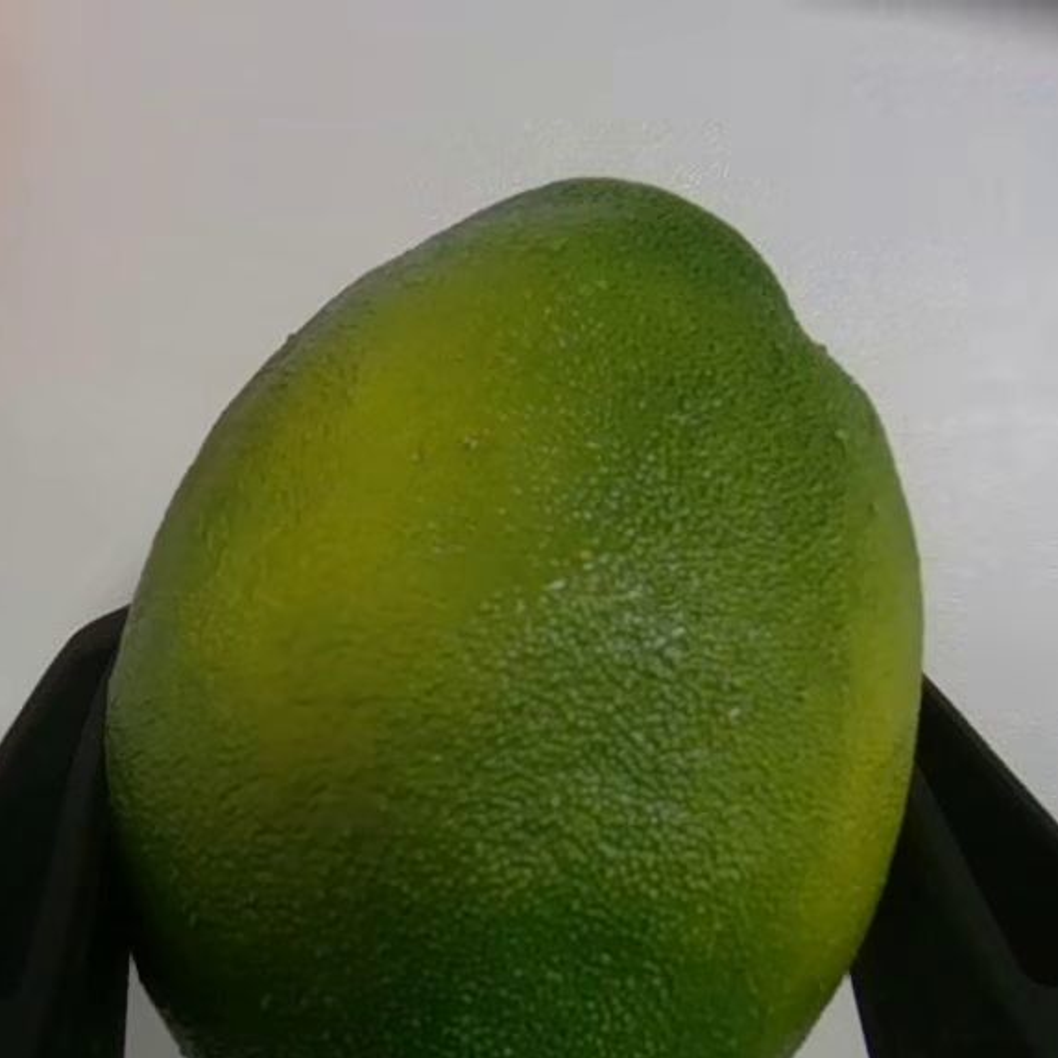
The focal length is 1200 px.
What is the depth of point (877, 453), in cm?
9.4
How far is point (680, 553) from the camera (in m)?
0.08
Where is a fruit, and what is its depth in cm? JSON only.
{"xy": [512, 695], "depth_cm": 8.0}
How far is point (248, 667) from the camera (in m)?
0.09
